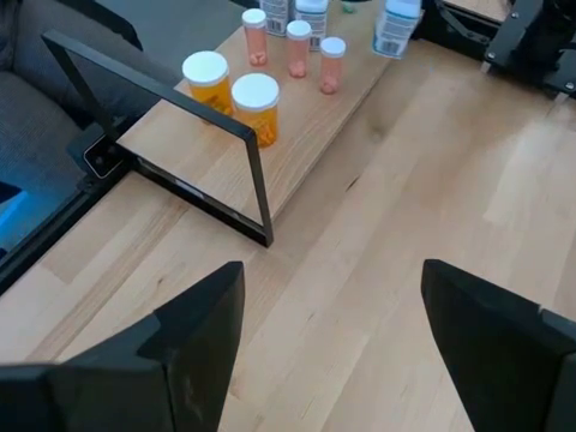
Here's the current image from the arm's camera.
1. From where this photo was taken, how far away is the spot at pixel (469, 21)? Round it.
57 cm
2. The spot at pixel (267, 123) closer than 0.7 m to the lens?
yes
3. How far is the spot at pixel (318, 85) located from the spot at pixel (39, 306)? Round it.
39 cm
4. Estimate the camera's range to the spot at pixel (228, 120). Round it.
26 cm
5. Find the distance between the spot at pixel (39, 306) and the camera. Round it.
39 cm
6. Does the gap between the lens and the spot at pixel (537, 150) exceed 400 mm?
yes
